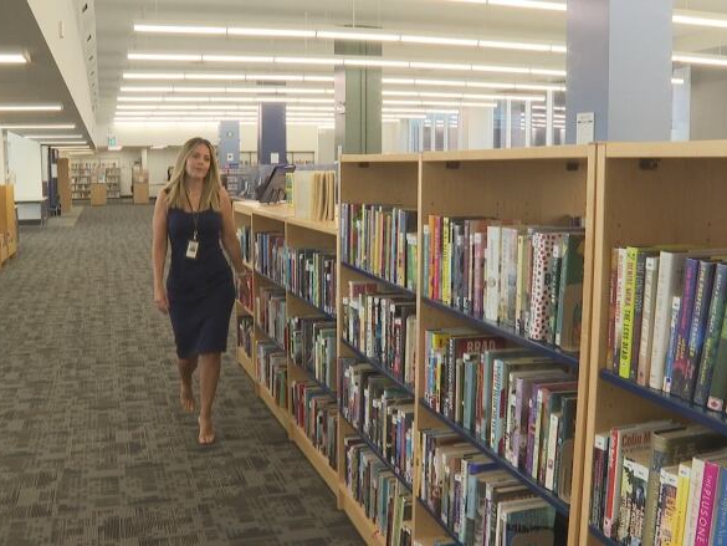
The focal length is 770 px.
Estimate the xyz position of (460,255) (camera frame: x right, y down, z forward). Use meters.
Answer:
(0.29, -0.05, 2.35)

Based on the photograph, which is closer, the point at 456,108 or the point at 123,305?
the point at 123,305

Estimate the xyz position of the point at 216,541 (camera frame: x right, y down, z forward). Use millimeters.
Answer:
(-606, 1108, 3180)

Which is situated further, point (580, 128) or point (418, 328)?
point (580, 128)

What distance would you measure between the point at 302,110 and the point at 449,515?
2010cm

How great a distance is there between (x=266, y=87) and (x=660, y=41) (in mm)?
12945

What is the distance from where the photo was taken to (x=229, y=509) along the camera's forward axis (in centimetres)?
348

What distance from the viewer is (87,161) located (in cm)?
3375

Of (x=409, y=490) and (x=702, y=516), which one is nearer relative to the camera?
(x=702, y=516)

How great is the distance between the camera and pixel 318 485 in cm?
376

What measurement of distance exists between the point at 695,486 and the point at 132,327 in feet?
21.3

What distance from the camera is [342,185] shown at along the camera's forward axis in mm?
3390

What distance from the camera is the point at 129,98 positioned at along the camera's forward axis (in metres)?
19.1

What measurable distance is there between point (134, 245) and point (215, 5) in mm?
5713

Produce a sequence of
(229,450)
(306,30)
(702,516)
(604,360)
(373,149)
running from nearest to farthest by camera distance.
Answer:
(702,516)
(604,360)
(229,450)
(306,30)
(373,149)

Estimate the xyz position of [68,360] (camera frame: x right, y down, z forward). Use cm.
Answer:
(-233, 69, 608)

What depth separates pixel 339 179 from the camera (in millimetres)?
3395

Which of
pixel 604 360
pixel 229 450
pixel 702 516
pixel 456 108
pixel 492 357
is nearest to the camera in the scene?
pixel 702 516

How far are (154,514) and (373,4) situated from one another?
8.44 metres

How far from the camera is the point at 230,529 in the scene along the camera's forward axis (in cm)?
329

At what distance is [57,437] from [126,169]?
30.9m

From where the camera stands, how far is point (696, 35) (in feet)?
41.5

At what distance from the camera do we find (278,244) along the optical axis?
15.0 ft
